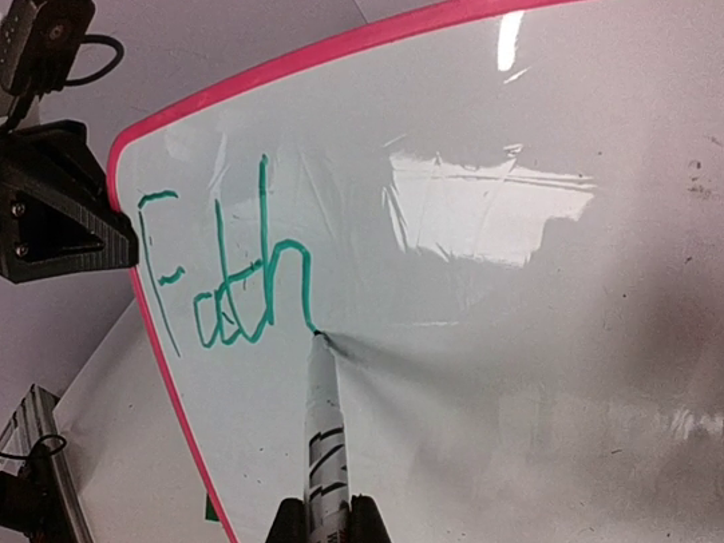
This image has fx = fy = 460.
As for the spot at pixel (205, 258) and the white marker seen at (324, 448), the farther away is the spot at pixel (205, 258).
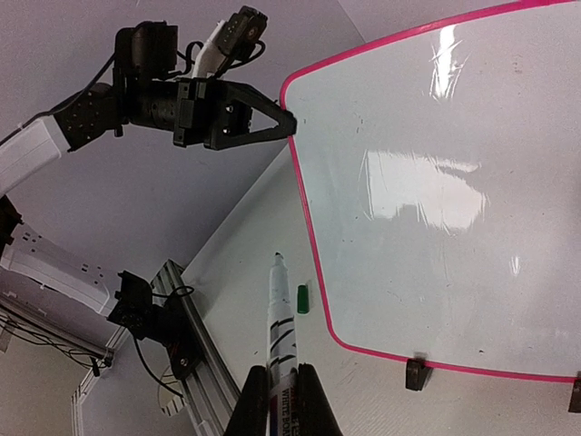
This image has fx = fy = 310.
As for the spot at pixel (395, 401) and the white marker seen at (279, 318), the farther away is the spot at pixel (395, 401).
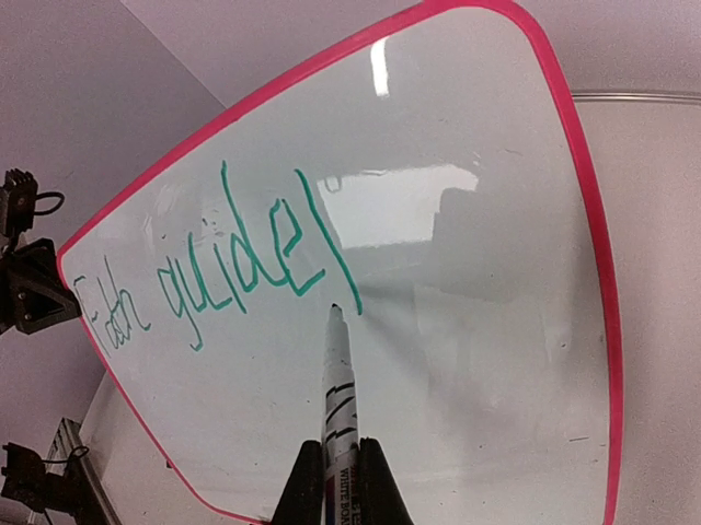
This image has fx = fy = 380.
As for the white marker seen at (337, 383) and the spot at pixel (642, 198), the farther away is the spot at pixel (642, 198).
